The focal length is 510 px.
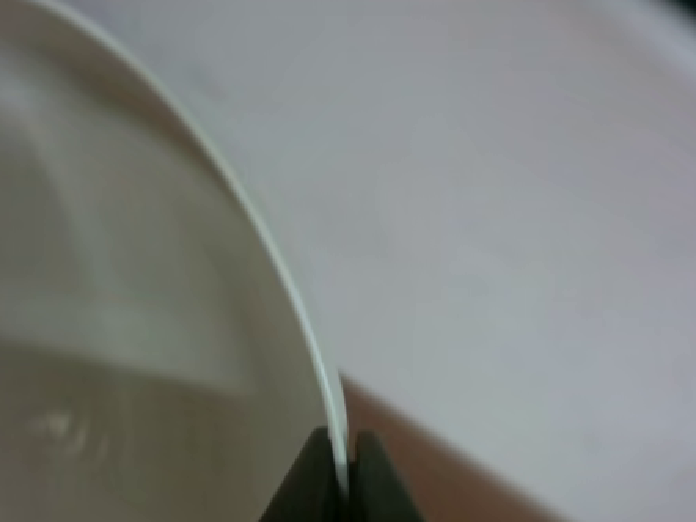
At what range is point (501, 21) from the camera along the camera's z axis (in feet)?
1.13

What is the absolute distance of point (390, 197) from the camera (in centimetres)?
41.4

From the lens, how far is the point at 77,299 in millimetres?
131

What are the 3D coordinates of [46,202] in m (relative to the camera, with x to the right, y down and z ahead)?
(-0.076, -0.015, 0.128)

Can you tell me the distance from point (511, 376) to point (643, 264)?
0.15 meters

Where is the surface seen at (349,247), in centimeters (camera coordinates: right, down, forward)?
(0.1, -1.2, 44.3)

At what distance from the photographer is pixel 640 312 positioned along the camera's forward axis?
40.7 cm

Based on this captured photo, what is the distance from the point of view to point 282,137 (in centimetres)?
41.5

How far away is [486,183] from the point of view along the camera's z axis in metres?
0.39

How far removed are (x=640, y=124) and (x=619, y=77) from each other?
0.04 m

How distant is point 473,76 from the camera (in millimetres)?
363

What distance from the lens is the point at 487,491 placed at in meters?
0.49

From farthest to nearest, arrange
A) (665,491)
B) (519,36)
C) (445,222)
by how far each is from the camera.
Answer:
(665,491) > (445,222) > (519,36)

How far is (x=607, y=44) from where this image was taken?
0.34 meters

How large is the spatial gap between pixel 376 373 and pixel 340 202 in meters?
0.18

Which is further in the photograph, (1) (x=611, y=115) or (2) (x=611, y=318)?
(2) (x=611, y=318)

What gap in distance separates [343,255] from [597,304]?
21.3 centimetres

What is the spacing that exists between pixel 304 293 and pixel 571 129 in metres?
0.26

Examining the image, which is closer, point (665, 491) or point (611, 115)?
point (611, 115)

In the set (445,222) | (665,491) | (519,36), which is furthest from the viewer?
(665,491)

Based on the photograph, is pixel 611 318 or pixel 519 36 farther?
pixel 611 318

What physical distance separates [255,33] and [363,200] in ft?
0.50

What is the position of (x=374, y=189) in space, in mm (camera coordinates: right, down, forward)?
(22, -58, 415)
